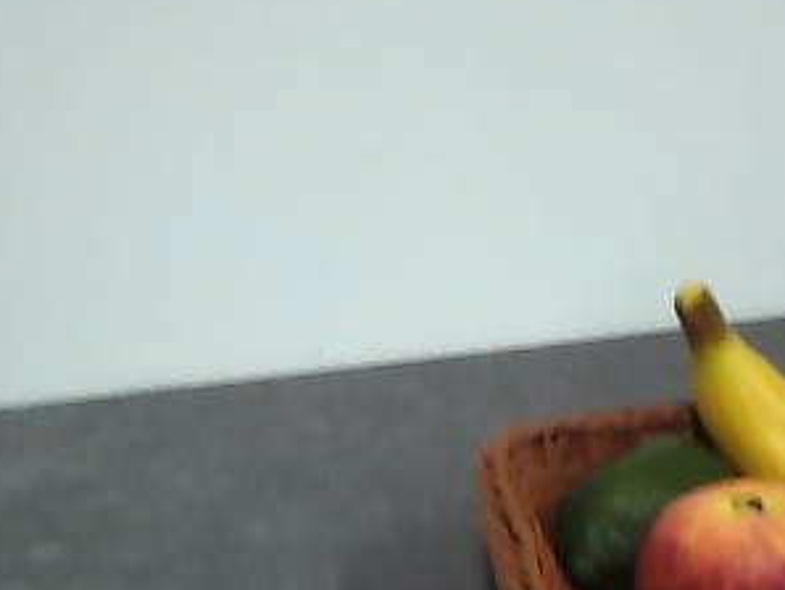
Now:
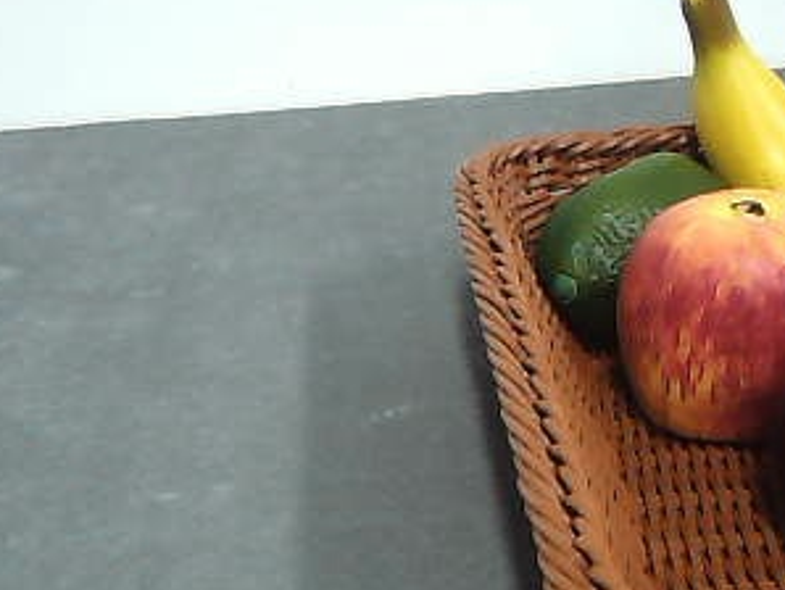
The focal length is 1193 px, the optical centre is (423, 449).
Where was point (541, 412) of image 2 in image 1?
out of view
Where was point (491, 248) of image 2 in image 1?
[511, 538]
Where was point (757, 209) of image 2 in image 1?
[757, 504]
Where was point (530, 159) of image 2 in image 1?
[545, 439]
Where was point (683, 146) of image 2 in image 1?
[687, 424]
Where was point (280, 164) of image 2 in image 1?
[310, 428]
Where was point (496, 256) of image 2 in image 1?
[516, 546]
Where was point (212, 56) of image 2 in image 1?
[245, 328]
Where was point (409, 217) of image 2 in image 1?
[433, 480]
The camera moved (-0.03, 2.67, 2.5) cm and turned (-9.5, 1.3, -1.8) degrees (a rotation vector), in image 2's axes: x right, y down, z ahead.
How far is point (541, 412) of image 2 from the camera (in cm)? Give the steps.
Same point in image 1: out of view, so can't triangulate
Estimated depth ≈ 28.3 cm
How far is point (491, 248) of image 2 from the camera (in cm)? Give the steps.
Same point in image 1: (511, 538)
Lens distortion: small
Corrected for the turn = (511, 538) rotated by (9.5, -1.3, 1.8) degrees = (484, 342)
Parallax in y = 342 - 248 = 94 px
Pixels from centre = 342 - 449 = -107 px
Depth = (focal length · move down - pixels from centre · move ahead) / parallax = (1193 · 2.67 - (-107) · 2.5) / 94 = (3185.31 - (-267.5)) / 94 = 3452.81 / 94 = 36.7 cm
